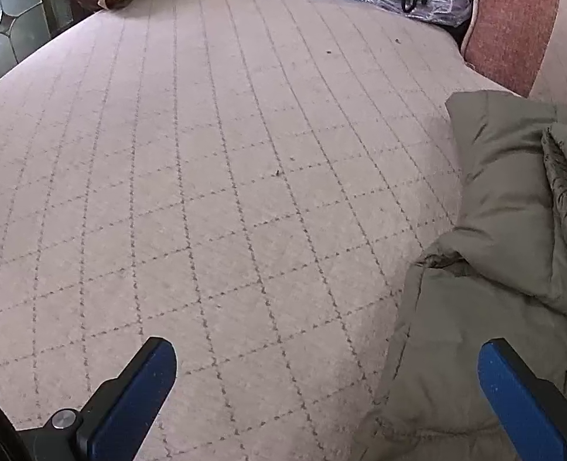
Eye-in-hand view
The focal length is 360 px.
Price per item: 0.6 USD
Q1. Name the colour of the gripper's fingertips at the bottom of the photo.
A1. Dark blue

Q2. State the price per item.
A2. 0.6 USD

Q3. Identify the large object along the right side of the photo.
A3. It is a padded, puffy piece of fabric that looks like a jacket.

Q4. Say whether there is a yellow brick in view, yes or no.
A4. No

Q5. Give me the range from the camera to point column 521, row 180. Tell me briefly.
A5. The camera is 18.2 cm from point column 521, row 180.

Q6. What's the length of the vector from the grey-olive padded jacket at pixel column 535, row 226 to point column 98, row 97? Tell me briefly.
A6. I'd say 37.1 cm.

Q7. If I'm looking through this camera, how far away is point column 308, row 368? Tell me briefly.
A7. Around 17.0 cm.

